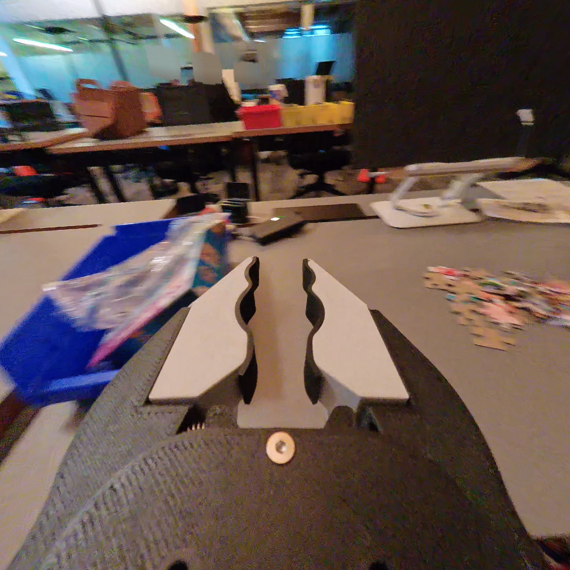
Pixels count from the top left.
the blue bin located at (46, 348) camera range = 271 mm
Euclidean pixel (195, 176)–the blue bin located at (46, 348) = 1772 mm
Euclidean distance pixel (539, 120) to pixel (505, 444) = 597 mm
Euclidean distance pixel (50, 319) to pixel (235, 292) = 314 mm
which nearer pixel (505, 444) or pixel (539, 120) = pixel (505, 444)
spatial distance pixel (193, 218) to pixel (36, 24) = 7392 mm
